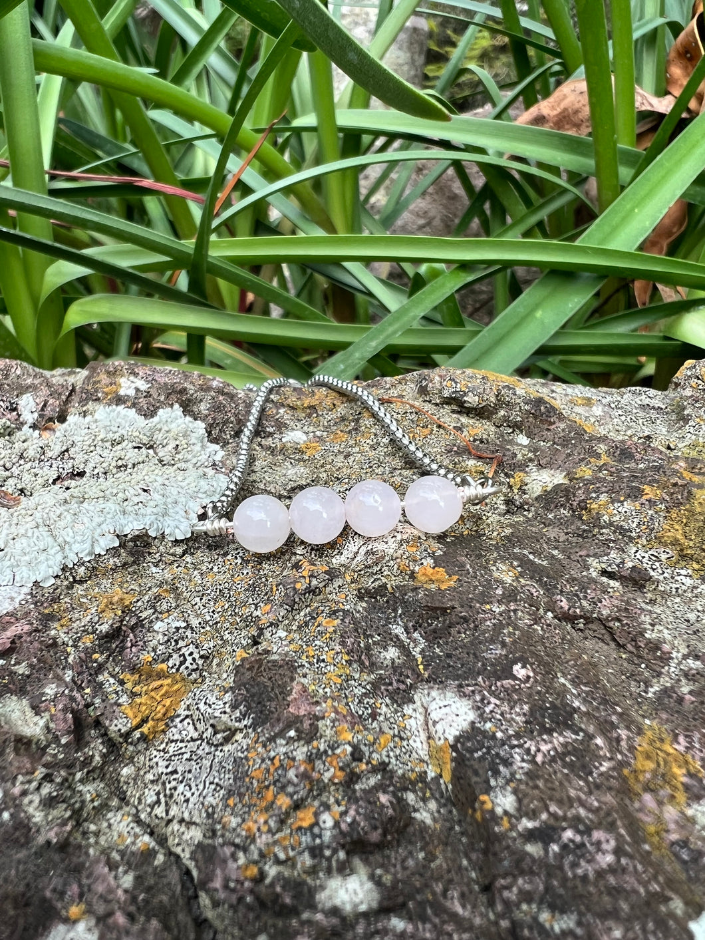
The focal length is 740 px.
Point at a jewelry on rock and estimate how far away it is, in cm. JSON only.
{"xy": [324, 505], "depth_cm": 10.7}
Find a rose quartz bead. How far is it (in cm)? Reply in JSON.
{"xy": [432, 504], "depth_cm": 10.8}
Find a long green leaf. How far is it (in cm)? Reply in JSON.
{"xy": [327, 332], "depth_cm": 15.7}
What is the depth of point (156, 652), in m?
0.091
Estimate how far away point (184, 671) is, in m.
0.090
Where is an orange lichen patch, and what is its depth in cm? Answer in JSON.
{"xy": [153, 698], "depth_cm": 8.7}
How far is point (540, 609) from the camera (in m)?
0.094
